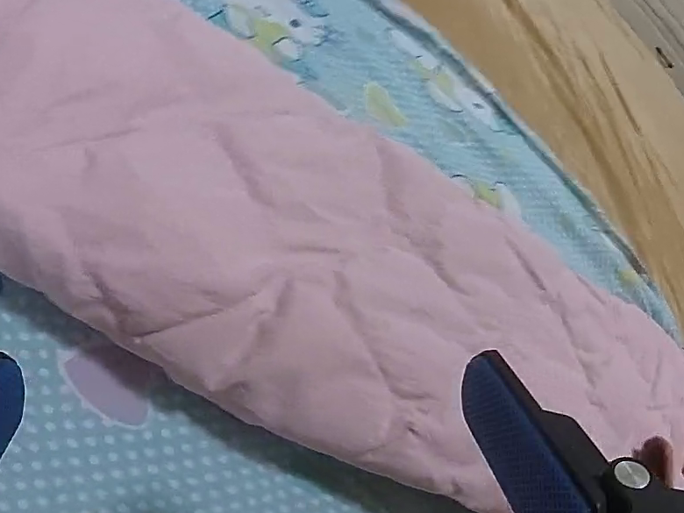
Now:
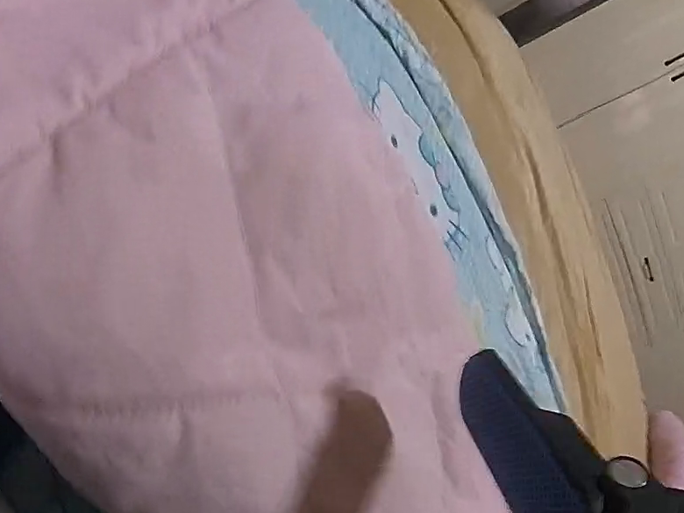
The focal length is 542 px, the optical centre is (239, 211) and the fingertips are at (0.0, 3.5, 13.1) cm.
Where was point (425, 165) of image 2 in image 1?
out of view
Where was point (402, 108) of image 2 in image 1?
out of view
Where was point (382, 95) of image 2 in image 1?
out of view
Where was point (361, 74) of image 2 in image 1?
out of view
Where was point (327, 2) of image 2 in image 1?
out of view
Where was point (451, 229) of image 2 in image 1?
[319, 32]
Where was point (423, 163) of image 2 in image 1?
out of view
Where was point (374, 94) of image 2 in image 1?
out of view
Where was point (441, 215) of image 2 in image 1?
[304, 24]
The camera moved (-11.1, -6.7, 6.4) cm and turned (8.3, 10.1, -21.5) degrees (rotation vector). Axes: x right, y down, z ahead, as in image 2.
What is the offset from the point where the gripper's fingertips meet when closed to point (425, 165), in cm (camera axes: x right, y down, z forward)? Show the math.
Match in image 1: out of view, so can't triangulate
Estimated depth ≈ 33.2 cm
Right of the camera ≈ 12.0 cm
Down from the camera ≈ -3.0 cm
From the fingertips = (right, down, depth) − fingertips = (12.0, -3.0, 33.2) − (0.0, 3.5, 13.1) = (12.0, -6.5, 20.1) cm
Would the fingertips close on that exact spot? no
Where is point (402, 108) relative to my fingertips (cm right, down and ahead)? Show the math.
Match in image 1: out of view, so can't triangulate
Estimated depth ≈ 33.8 cm
Right of the camera ≈ 10.7 cm
Down from the camera ≈ -6.8 cm
From the fingertips = (right, down, depth) − fingertips = (10.7, -6.8, 33.8) − (0.0, 3.5, 13.1) = (10.7, -10.3, 20.7) cm
Would the fingertips close on that exact spot? no
